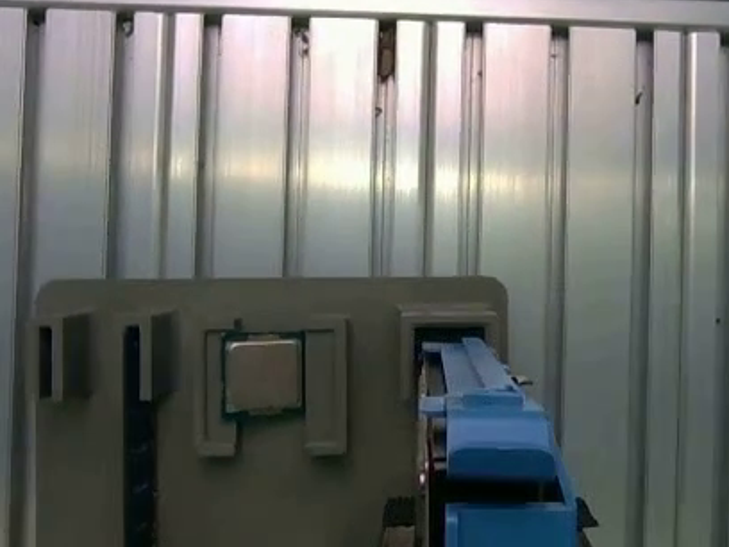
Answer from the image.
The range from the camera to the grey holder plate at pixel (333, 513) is 0.32 meters.
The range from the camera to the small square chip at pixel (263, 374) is 0.31 meters.
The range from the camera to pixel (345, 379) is 0.31 meters.
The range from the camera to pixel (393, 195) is 0.32 meters.
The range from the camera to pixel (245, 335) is 0.31 meters.
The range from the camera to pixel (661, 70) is 0.32 meters.
